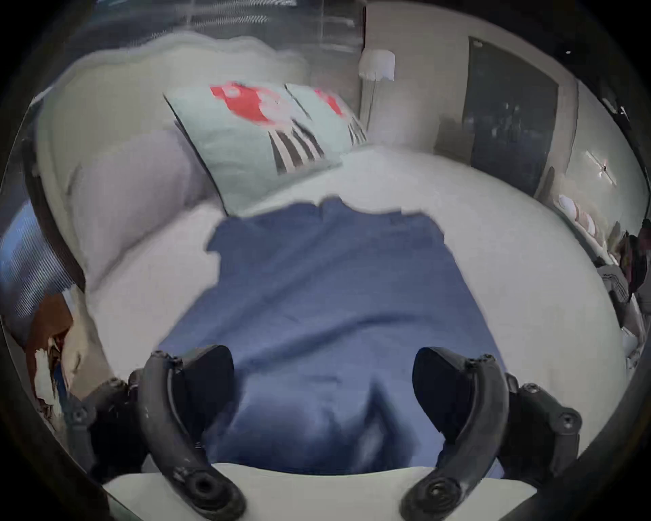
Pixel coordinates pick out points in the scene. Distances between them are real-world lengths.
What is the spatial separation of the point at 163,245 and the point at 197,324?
0.693ft

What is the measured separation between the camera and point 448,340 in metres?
0.158

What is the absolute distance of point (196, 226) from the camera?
30.2cm

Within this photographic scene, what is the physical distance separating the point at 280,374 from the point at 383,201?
37.1 cm

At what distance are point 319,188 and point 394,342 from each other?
1.187 ft

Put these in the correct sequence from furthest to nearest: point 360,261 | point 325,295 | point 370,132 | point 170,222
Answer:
point 370,132 → point 170,222 → point 360,261 → point 325,295

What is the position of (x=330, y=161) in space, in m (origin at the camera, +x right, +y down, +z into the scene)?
(0.014, -0.292, 0.523)

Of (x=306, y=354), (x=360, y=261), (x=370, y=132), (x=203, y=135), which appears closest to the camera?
(x=306, y=354)

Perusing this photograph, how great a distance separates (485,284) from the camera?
0.226 meters

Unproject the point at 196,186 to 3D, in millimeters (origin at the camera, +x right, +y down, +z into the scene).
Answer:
(-288, -165, 347)

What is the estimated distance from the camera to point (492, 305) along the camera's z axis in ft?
0.648

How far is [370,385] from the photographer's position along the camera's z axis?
0.137m

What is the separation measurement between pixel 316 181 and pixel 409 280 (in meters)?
0.345

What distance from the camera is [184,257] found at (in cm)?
24.3

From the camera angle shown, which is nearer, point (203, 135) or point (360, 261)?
point (360, 261)

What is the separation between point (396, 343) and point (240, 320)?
155mm

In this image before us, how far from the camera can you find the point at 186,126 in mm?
261

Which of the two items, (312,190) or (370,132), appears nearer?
(312,190)

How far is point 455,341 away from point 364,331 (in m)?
0.100

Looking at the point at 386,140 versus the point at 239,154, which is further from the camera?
the point at 386,140

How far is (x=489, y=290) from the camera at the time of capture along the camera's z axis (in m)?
0.216

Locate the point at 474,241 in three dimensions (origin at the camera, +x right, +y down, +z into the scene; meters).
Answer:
(0.289, -0.036, 0.303)

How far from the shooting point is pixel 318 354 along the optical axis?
0.519 feet
